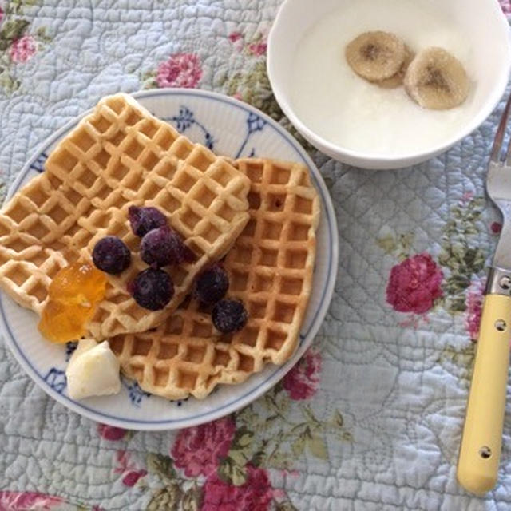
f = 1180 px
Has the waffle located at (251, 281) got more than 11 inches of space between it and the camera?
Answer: Yes
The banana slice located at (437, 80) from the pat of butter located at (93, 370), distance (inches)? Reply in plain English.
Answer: Close to 8.7 inches.
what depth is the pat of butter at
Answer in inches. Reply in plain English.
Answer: Approximately 22.0 inches.
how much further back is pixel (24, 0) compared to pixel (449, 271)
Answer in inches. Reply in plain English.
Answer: That's about 3.5 inches.
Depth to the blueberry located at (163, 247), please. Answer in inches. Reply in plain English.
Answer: The blueberry located at (163, 247) sits about 21.8 inches away.
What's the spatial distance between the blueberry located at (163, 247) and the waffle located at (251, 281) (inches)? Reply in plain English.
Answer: 2.1 inches or so.
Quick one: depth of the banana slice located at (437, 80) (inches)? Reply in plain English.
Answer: That's 23.2 inches.
